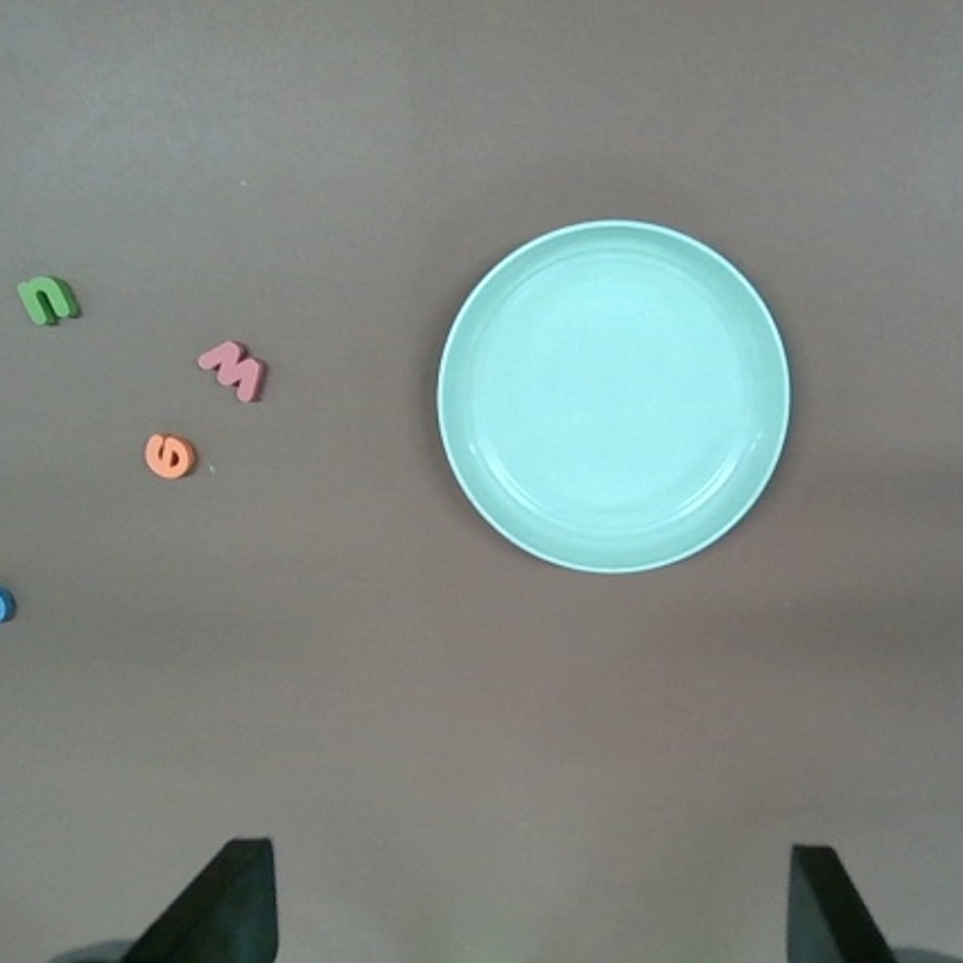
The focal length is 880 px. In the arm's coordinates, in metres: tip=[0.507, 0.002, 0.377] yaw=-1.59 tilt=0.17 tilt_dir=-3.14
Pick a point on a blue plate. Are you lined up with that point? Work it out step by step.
Blue plate: at (616, 385)
Spot straight below the gripper: (570, 467)
Offset right in the picture ≈ 0.027 m
Offset up in the picture ≈ 0.049 m
Picture right, in the arm's axes = (cos(yaw), sin(yaw)) = (cos(-1.59), sin(-1.59)) = (-0.019, -1.000)
Picture up, in the arm's axes = (-sin(yaw), cos(yaw)) = (1.000, -0.019)
Move = offset right · picture right + offset up · picture up = 0.027 · (-0.019, -1.000) + 0.049 · (1.000, -0.019) = (0.048, -0.028) m
Target = tip + move = (0.507, 0.002) + (0.048, -0.028) = (0.555, -0.026) m
Length of the move = √(0.048² + (-0.028)²) = 0.056 m
Lined up (within 0.02 m)? 0.056 ≥ 0.02, so no
